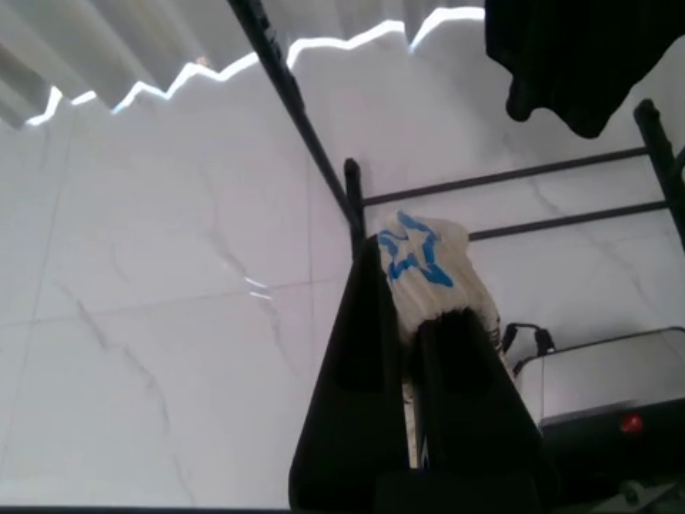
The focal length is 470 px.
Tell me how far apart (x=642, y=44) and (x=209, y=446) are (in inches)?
40.95

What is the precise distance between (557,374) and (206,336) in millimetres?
772

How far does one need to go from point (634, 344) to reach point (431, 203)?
0.552m

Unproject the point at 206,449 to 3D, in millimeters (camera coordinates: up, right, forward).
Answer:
(-417, -295, 1010)

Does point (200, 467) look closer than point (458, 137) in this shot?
Yes

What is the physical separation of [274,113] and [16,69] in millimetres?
804

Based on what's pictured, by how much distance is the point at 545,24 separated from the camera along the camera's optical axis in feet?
2.007

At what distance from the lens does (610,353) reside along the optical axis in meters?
0.692

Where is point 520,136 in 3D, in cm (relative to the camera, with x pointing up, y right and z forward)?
(29.8, 43.9, 113.4)

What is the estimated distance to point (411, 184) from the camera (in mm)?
1150

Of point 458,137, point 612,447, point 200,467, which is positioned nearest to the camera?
point 612,447

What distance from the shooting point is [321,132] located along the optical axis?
126.3 centimetres

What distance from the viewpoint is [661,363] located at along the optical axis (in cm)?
67.0

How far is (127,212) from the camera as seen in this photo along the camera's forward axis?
50.98 inches

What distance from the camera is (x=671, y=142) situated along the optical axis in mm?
1046

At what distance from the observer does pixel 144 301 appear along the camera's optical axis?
1179mm

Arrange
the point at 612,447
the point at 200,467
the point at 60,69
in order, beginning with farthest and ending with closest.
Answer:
the point at 60,69 > the point at 200,467 > the point at 612,447

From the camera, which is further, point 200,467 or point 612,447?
point 200,467

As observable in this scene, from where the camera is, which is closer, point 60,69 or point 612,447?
point 612,447

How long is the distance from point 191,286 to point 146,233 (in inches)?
8.66

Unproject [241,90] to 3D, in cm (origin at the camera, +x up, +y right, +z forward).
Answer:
(48.8, -29.4, 136.8)

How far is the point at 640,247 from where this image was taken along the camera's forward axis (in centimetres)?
97.3

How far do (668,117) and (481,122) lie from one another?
42.8 centimetres
